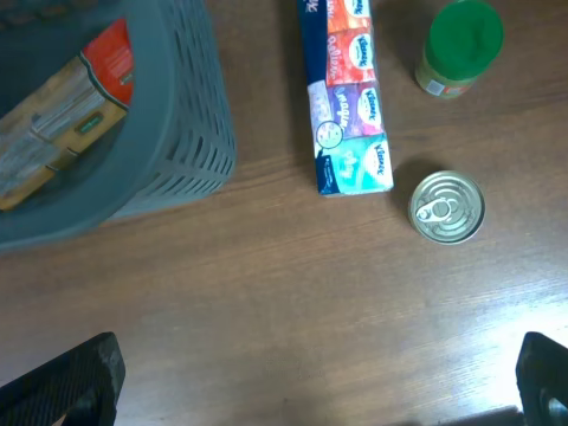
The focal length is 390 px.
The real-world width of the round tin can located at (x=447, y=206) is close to 3 in.
